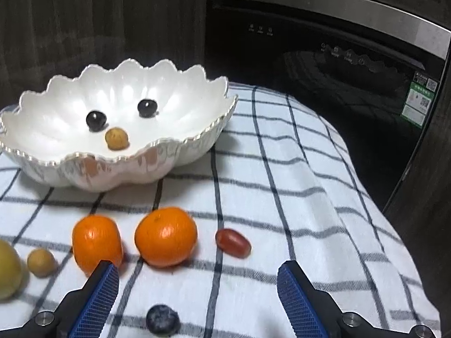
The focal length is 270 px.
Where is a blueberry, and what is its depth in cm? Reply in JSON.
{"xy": [163, 322], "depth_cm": 15.3}
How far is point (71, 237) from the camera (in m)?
0.217
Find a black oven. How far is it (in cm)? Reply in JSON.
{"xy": [364, 63], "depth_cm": 37.2}
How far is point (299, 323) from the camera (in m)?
0.082
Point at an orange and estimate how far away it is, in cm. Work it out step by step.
Pixel: (165, 236)
Endpoints: (139, 252), (194, 221)
Size in pixels = √((194 − 139)² + (252 − 221)²) = 63 px
True size ≈ 4.5 cm
Depth = focal length × true size / size in pixels = 270 × 4.5 / 63 = 19.3 cm
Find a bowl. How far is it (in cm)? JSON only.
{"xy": [44, 135], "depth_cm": 31.8}
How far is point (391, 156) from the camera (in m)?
0.399
